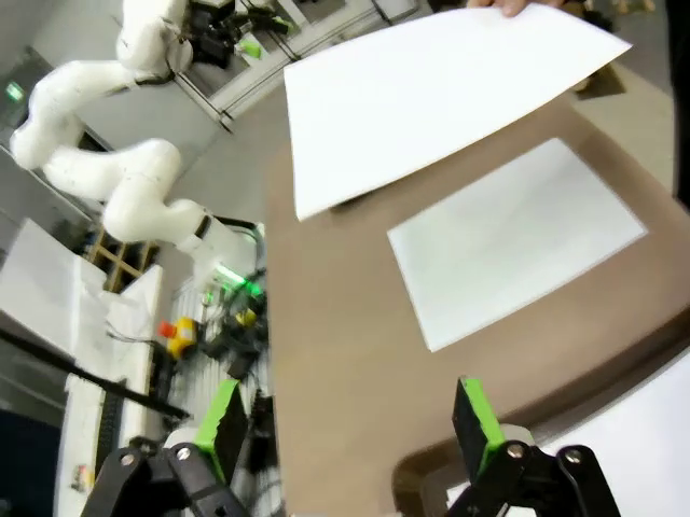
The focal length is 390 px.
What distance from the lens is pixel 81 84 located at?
2.094ft

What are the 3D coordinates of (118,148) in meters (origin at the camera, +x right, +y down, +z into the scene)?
(-2.864, -1.563, 4.139)

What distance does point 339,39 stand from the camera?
3773 millimetres

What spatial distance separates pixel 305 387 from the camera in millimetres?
519

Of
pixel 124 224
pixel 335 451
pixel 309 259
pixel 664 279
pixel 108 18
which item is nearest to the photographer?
pixel 664 279

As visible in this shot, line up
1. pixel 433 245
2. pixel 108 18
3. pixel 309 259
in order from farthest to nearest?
1. pixel 108 18
2. pixel 309 259
3. pixel 433 245

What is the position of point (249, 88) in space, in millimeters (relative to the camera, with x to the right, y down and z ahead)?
(-1125, -2139, 4102)

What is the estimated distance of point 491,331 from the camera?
0.417 metres

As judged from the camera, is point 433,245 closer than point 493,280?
No

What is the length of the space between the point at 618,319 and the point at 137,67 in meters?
0.828

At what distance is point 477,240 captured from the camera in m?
0.489

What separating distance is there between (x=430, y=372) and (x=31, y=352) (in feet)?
2.091

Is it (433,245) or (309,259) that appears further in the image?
(309,259)

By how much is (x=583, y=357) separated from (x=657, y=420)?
0.107 meters

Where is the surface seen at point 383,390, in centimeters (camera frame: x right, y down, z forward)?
(4.4, 14.2, 45.4)

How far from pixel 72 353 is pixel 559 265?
987 mm

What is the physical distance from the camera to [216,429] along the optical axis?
0.330ft

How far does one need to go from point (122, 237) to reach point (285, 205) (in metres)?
0.360

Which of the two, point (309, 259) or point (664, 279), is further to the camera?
point (309, 259)

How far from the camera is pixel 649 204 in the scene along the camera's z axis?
0.367 metres

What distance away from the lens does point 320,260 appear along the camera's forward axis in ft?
2.096

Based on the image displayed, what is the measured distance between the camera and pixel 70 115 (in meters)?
0.721

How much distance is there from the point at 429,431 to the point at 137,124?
15.962 feet
